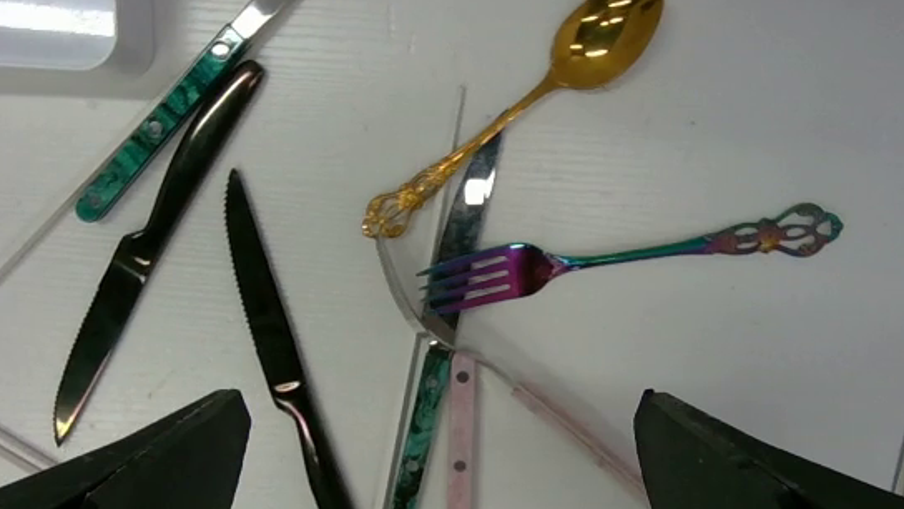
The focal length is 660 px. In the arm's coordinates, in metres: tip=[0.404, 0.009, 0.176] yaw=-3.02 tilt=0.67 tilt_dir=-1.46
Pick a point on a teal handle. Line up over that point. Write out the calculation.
Teal handle: pixel (226, 50)
Spot straight below the gripper: (437, 290)
Gap right in the picture ≈ -0.094 m
Gap up in the picture ≈ 0.110 m
Picture right, in the arm's axes = (cos(yaw), sin(yaw)) = (cos(-3.02), sin(-3.02)) = (-0.993, -0.121)
Picture up, in the arm's axes = (-sin(yaw), cos(yaw)) = (0.121, -0.993)
Move = gap right · picture right + gap up · picture up = -0.094 · (-0.993, -0.121) + 0.110 · (0.121, -0.993) = (0.107, -0.098) m
Target = tip + move = (0.404, 0.009) + (0.107, -0.098) = (0.511, -0.089) m
Distance to move = √(0.107² + (-0.098)²) = 0.145 m
Lined up to begin with (within 0.02 m)? 0.145 ≥ 0.02, so no
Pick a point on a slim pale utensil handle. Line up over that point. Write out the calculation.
Slim pale utensil handle: pixel (462, 370)
Spot straight below the gripper: (437, 290)
Gap right in the picture ≈ 0.011 m
Gap up in the picture ≈ -0.040 m
Picture right, in the arm's axes = (cos(yaw), sin(yaw)) = (cos(-3.02), sin(-3.02)) = (-0.993, -0.121)
Picture up, in the arm's axes = (-sin(yaw), cos(yaw)) = (0.121, -0.993)
Move = gap right · picture right + gap up · picture up = 0.011 · (-0.993, -0.121) + (-0.040) · (0.121, -0.993) = (-0.016, 0.038) m
Target = tip + move = (0.404, 0.009) + (-0.016, 0.038) = (0.388, 0.047) m
Distance to move = √((-0.016)² + 0.038²) = 0.041 m
Lined up to begin with (within 0.02 m)? 0.041 ≥ 0.02, so no
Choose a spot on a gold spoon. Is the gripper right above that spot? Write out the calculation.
Gold spoon: pixel (605, 34)
Spot straight below the gripper: (437, 290)
Gap right in the picture ≈ 0.071 m
Gap up in the picture ≈ 0.112 m
Picture right, in the arm's axes = (cos(yaw), sin(yaw)) = (cos(-3.02), sin(-3.02)) = (-0.993, -0.121)
Picture up, in the arm's axes = (-sin(yaw), cos(yaw)) = (0.121, -0.993)
Move = gap right · picture right + gap up · picture up = 0.071 · (-0.993, -0.121) + 0.112 · (0.121, -0.993) = (-0.057, -0.120) m
Target = tip + move = (0.404, 0.009) + (-0.057, -0.120) = (0.347, -0.111) m
Distance to move = √((-0.057)² + (-0.120)²) = 0.133 m
Lined up (within 0.02 m)? 0.133 ≥ 0.02, so no
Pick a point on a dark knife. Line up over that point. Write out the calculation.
Dark knife: pixel (260, 291)
Spot straight below the gripper: (437, 290)
Gap right in the picture ≈ -0.087 m
Gap up in the picture ≈ 0.000 m
Picture right, in the arm's axes = (cos(yaw), sin(yaw)) = (cos(-3.02), sin(-3.02)) = (-0.993, -0.121)
Picture up, in the arm's axes = (-sin(yaw), cos(yaw)) = (0.121, -0.993)
Move = gap right · picture right + gap up · picture up = -0.087 · (-0.993, -0.121) + 0.000 · (0.121, -0.993) = (0.086, 0.011) m
Target = tip + move = (0.404, 0.009) + (0.086, 0.011) = (0.490, 0.020) m
Distance to move = √(0.086² + 0.011²) = 0.087 m
Lined up to begin with (within 0.02 m)? 0.087 ≥ 0.02, so no
